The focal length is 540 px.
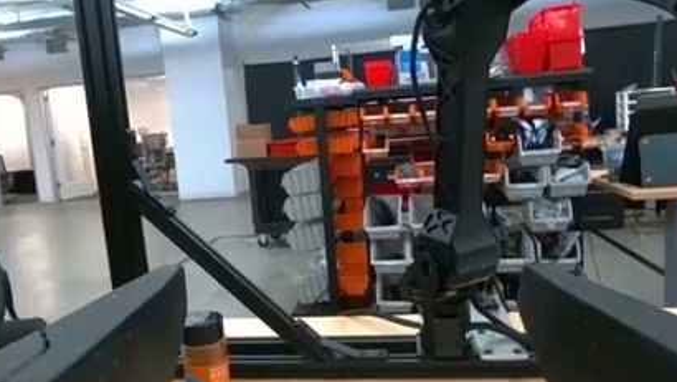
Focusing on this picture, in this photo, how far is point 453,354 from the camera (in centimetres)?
58.9

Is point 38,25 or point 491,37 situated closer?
point 491,37

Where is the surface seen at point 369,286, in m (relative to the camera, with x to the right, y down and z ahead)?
(0.139, 0.457, 2.561)

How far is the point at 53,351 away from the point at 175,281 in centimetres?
3.3

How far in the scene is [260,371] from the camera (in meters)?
0.611

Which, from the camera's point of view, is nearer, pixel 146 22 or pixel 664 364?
pixel 664 364

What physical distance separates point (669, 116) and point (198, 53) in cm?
411.8

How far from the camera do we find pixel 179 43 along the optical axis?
5.044 m

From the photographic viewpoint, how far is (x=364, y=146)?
2.473 metres

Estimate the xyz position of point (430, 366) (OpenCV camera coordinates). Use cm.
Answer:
(9.8, 19.0, 58.5)

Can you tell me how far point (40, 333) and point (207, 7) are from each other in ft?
17.657

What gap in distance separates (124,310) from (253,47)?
17.356ft

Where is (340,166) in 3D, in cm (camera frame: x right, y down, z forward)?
(0.5, -12.1, 261.0)

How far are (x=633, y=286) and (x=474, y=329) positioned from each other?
2719mm

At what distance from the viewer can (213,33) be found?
5.056 meters

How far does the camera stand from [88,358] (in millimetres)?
66

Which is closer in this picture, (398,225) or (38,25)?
(398,225)

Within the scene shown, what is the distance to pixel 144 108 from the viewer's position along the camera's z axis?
513.6 centimetres

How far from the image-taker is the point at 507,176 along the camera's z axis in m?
2.155

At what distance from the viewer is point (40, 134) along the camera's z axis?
464.1 cm

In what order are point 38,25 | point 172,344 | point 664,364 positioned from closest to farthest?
point 664,364
point 172,344
point 38,25

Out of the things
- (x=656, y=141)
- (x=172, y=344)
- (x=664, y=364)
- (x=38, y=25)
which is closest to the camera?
(x=664, y=364)

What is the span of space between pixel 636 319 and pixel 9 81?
556.8cm
